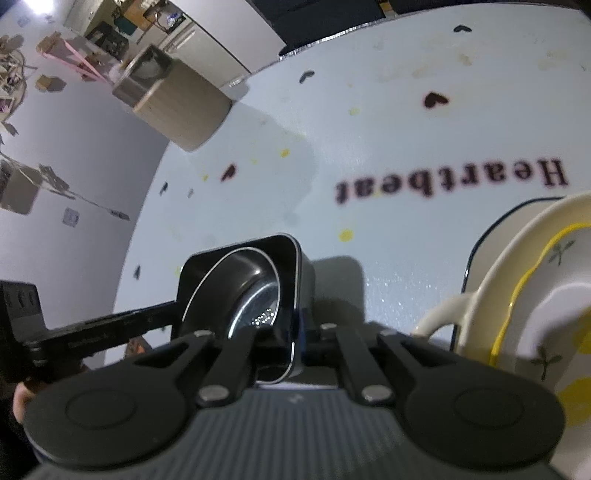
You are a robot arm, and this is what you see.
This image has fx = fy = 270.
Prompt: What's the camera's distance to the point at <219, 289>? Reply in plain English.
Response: I'd estimate 0.201 metres.

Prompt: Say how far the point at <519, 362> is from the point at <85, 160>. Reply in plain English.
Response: Looks like 1.110 metres.

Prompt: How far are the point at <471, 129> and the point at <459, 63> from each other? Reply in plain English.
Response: It's about 0.111 metres.

